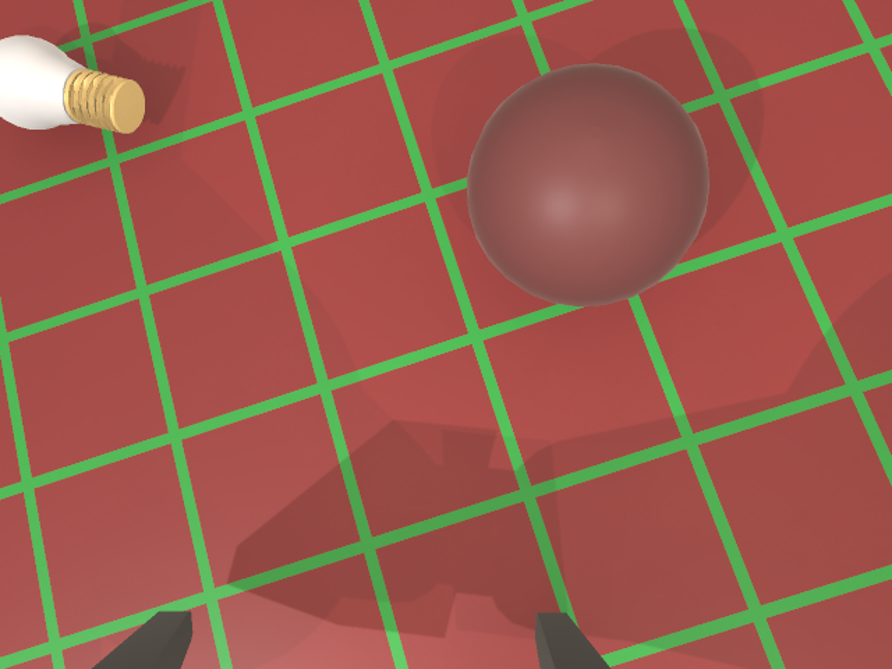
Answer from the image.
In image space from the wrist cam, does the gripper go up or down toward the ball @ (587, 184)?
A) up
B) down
A) up
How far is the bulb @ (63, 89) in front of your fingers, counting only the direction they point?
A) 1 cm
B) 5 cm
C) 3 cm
B) 5 cm
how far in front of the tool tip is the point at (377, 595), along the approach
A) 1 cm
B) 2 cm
A) 1 cm
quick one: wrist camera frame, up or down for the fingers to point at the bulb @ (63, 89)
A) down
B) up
B) up
